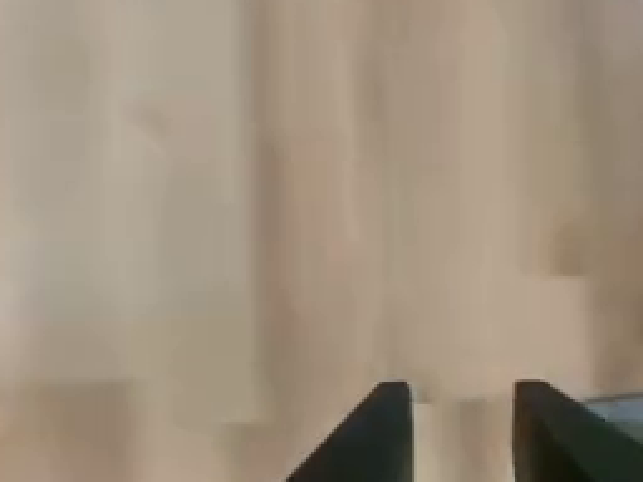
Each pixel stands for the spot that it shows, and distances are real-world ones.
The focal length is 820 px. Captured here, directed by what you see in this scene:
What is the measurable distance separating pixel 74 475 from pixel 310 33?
17.5 centimetres

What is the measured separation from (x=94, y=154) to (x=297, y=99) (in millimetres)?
74

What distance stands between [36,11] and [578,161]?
0.208 m

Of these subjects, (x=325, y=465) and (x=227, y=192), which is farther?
(x=227, y=192)

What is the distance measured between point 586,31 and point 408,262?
12.6 cm

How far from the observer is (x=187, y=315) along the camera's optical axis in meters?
0.287

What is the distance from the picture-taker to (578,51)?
1.096ft

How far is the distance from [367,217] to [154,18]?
0.102m

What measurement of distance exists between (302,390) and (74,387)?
7.7cm

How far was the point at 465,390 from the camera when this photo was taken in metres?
0.308

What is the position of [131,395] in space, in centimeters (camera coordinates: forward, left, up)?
(28.0, 6.3, -5.2)

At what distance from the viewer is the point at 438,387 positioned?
30.5cm

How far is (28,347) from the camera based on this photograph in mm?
275

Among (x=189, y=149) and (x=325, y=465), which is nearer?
(x=325, y=465)

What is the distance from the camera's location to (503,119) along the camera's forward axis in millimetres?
323

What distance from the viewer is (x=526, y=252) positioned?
0.319m

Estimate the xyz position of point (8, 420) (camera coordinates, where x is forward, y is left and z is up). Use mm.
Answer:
(271, 100, -58)

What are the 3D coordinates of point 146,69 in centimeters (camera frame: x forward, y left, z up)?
(29.3, 5.9, 5.9)

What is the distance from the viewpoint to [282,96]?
303 millimetres

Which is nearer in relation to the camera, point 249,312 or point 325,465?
point 325,465

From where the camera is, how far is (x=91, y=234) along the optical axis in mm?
283
